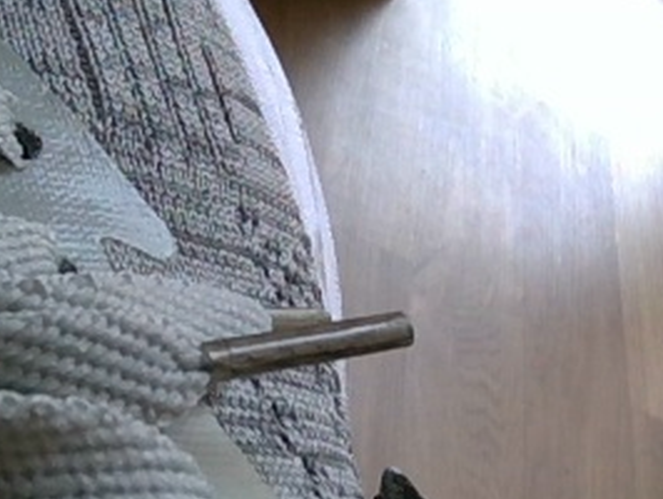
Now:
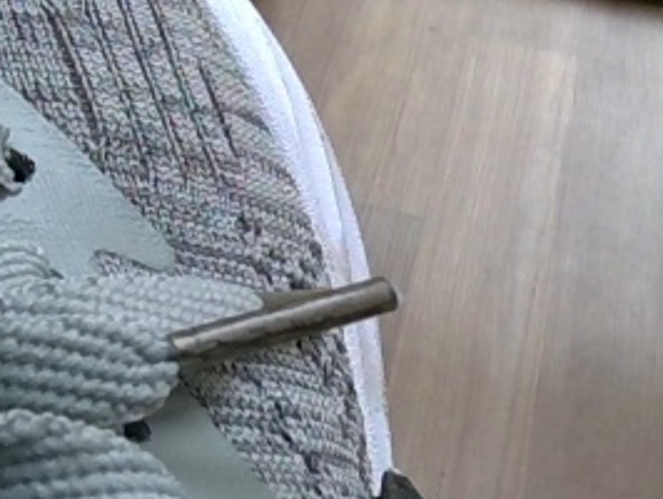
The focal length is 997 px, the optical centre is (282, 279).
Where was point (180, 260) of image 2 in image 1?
moved
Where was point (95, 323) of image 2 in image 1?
moved
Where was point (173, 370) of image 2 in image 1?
moved
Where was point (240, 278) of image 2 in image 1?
moved
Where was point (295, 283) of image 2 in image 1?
moved
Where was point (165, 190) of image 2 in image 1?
moved
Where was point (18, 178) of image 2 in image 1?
moved
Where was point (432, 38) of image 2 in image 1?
out of view
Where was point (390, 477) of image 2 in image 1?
on the gripper
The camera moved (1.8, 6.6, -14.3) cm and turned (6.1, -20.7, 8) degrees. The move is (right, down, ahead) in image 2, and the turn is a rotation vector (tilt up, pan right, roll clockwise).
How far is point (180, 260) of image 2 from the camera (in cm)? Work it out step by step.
Same point in image 1: it moved, so can't triangulate
Estimated depth ≈ 9.1 cm
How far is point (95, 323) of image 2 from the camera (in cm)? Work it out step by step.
Same point in image 1: it moved, so can't triangulate
Estimated depth ≈ 7.1 cm
